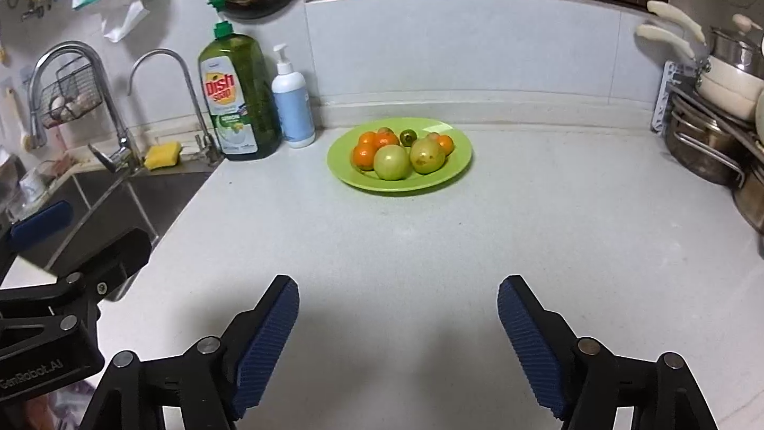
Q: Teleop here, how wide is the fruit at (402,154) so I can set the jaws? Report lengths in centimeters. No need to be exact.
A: 5 cm
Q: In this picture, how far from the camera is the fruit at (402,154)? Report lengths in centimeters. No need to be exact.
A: 44 cm
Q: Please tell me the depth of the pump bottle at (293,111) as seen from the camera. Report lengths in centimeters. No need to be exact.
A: 53 cm
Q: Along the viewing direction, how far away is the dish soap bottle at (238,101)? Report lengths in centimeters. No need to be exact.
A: 48 cm
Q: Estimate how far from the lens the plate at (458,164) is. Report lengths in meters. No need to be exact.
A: 0.46 m
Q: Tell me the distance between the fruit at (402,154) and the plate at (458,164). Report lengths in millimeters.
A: 81 mm
